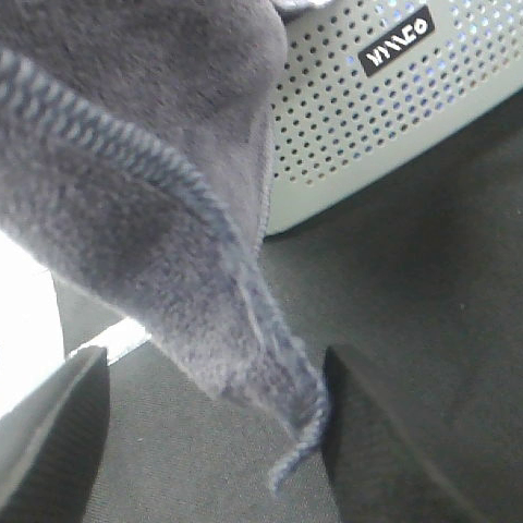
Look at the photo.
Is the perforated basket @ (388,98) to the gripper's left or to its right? For the perforated basket @ (388,98), it's right.
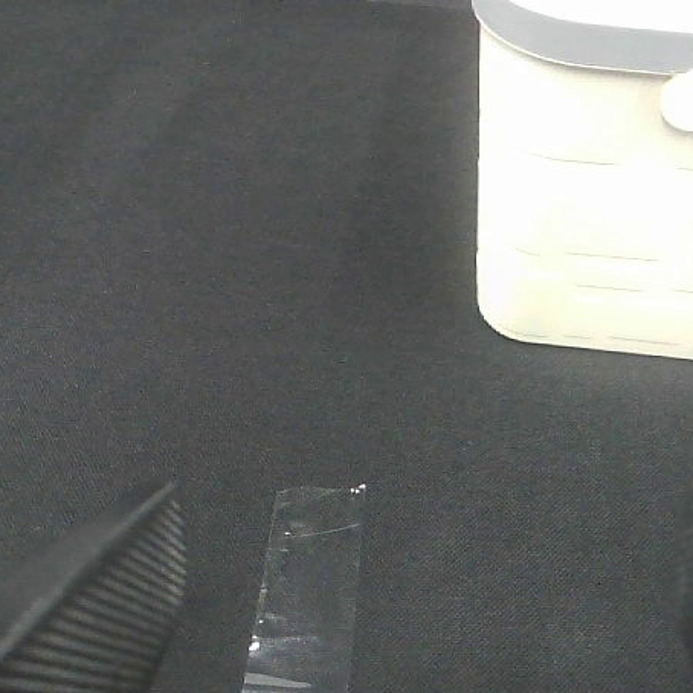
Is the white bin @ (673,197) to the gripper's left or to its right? For the white bin @ (673,197), it's right.
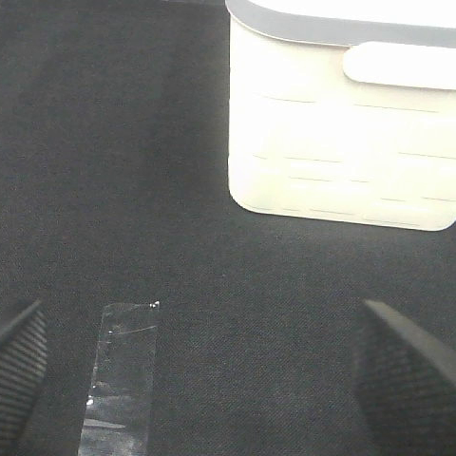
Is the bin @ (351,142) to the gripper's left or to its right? For the bin @ (351,142), it's right.
